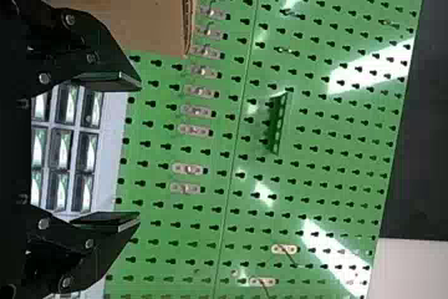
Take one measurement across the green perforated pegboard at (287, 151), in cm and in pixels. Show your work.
Real size: about 79.4 cm
Endpoints: (126, 134), (391, 163)
Size in pixels = sqrt((391 - 126)^2 + (163 - 134)^2) = 267 px
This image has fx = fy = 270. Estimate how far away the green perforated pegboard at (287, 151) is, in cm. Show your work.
Depth = focal length * real size / size in pixels = 270 * 79.4 / 267 = 80.3 cm
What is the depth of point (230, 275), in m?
0.778
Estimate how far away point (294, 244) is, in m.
0.815
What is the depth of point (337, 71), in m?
0.801
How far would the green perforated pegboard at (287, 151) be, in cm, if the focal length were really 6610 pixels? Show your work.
Depth = focal length * real size / size in pixels = 6610 * 79.4 / 267 = 1965.7 cm
